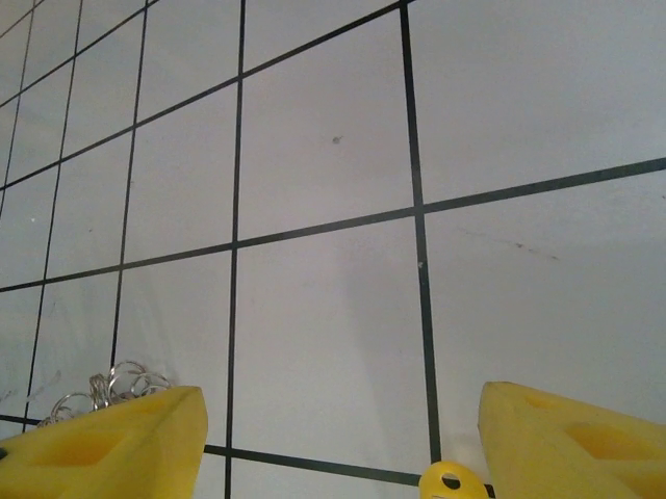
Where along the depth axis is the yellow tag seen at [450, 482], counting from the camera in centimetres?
~13.4 cm

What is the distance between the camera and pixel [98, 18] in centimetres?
~34.7 cm

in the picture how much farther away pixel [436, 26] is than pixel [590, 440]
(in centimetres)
~10.4 cm

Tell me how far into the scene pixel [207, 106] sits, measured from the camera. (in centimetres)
~24.7 cm

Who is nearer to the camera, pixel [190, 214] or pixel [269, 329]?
Pixel [269, 329]

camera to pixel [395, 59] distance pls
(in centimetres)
~18.3 cm

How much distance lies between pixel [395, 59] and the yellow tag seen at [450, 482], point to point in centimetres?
~17.0 cm

